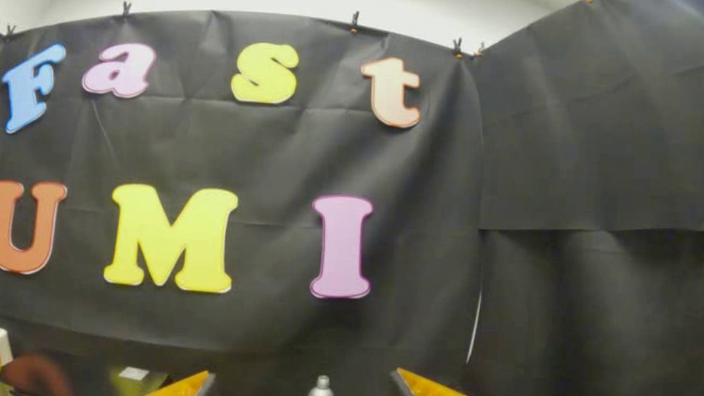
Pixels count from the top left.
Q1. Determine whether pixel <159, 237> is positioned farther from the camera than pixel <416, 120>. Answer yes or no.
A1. No

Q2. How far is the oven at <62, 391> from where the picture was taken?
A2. Around 33.5 cm.

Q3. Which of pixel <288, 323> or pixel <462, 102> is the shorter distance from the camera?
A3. Pixel <288, 323>, by the look of it.

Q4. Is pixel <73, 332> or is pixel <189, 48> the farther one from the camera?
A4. Pixel <189, 48>, it's more distant.

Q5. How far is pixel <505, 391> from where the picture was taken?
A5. I'd estimate 65.7 cm.

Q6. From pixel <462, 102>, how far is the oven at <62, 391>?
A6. Roughly 136.4 cm.

